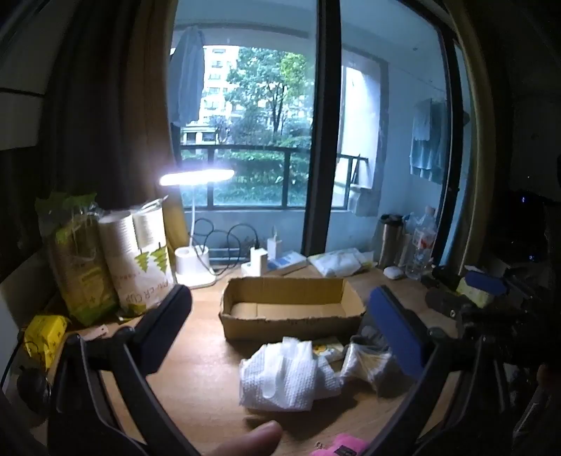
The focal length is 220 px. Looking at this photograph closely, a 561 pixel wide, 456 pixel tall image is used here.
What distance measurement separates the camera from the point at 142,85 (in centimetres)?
33.4

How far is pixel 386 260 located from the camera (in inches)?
24.63

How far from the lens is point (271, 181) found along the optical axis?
2.387 ft

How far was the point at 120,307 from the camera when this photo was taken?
1.153 ft

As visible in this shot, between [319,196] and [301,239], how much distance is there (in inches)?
7.73

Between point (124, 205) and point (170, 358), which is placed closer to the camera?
point (170, 358)

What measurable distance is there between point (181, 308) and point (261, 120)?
67.7cm

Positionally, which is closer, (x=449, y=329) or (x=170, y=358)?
(x=170, y=358)

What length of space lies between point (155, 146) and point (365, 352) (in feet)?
1.94

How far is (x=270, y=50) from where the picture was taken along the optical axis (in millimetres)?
562

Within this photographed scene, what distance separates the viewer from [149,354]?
0.06 meters

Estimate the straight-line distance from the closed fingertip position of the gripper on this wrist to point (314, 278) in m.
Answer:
0.35

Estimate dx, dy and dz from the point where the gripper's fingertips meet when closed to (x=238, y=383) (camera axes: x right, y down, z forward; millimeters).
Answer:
(-62, 208, 134)

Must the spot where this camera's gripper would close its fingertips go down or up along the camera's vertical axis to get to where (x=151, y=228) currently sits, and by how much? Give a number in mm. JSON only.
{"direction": "up", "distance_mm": 32}

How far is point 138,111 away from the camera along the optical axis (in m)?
0.36

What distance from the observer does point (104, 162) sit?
0.34 metres

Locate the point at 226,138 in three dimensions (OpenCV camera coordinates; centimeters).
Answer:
(-16.8, -28.6, 64.2)

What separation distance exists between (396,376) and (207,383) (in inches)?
12.41

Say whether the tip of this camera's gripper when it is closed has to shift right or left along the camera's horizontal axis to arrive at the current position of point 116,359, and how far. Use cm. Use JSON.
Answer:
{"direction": "left", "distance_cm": 5.6}

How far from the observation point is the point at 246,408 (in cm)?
22.1

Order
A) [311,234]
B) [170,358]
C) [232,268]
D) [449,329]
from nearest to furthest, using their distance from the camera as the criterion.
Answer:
[170,358] → [449,329] → [232,268] → [311,234]

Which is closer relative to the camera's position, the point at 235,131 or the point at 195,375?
the point at 195,375

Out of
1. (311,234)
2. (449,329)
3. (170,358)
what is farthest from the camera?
(311,234)

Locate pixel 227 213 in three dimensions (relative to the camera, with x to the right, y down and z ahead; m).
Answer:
(-0.174, -0.044, 0.715)

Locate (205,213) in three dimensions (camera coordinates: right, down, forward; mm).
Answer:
(-246, -43, 692)

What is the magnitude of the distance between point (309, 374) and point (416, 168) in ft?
6.55

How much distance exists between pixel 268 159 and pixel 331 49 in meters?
0.47
